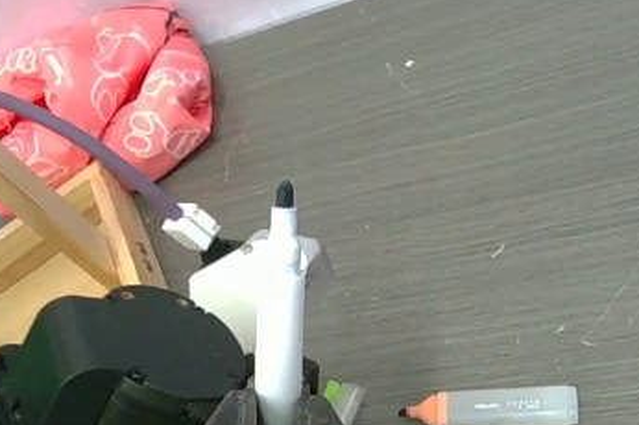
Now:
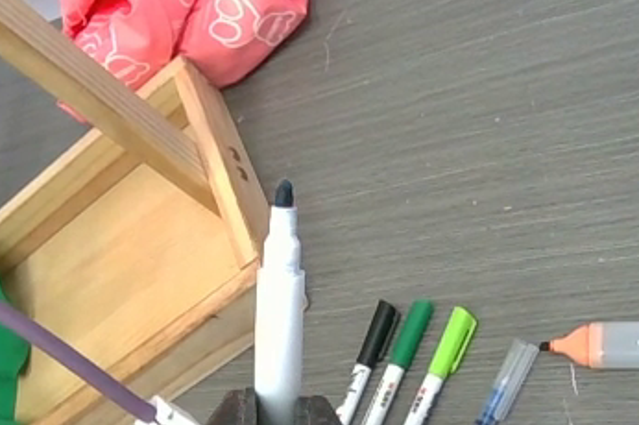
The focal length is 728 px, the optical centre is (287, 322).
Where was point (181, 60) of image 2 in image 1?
[97, 165]
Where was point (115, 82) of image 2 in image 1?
[37, 179]
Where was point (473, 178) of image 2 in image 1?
[347, 273]
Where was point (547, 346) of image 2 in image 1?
[404, 412]
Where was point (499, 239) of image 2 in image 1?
[367, 324]
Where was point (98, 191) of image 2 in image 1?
[12, 279]
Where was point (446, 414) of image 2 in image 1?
out of view
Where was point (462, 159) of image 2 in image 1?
[338, 258]
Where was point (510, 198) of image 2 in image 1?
[376, 291]
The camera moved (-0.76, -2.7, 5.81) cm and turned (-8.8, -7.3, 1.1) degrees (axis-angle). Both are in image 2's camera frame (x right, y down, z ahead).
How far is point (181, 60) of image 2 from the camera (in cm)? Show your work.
In image 1: (97, 165)
Lens distortion: small
Corrected for the turn = (97, 165) rotated by (8.8, 7.3, -1.1) degrees = (183, 52)
Disparity in y = 52 - 60 = -8 px, too small to triangulate
Depth ≈ 56.0 cm
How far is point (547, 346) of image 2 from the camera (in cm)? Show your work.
In image 1: (404, 412)
Lens distortion: small
Corrected for the turn = (404, 412) rotated by (8.8, 7.3, -1.1) degrees = (501, 297)
Disparity in y = 297 - 346 = -49 px
Pixels from centre = 297 - 322 = -25 px
Depth = (focal length * move down - pixels from centre * move ahead) / disparity = (728 * (-2.7) - (-25) * 5.81) / (-49) = (-1965.6 - (-145.25)) / (-49) = -1820.35 / (-49) = 37.1 cm
